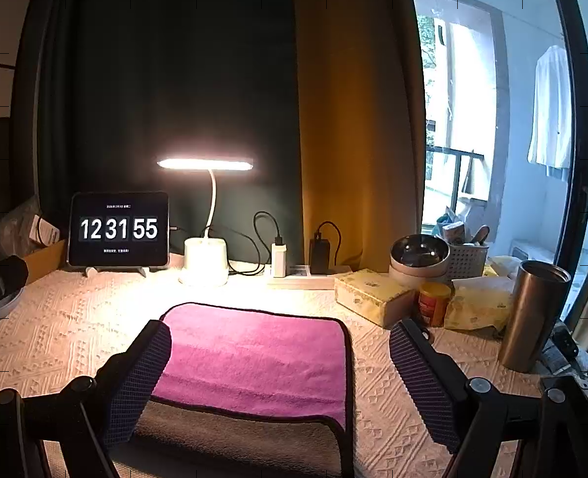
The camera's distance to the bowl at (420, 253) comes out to 0.568 meters.
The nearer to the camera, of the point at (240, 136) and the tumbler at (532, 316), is the tumbler at (532, 316).
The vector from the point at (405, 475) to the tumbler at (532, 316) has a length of 0.266 meters.
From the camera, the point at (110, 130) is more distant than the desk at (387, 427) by 0.329 meters.
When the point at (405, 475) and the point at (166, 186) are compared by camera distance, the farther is the point at (166, 186).
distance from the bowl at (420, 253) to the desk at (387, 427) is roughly 0.375 meters
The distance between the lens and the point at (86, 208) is 0.581 meters.
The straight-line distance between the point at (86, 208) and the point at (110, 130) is 0.197 meters.
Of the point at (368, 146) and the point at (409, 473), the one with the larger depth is the point at (368, 146).
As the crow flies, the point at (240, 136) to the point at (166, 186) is 0.215 meters.
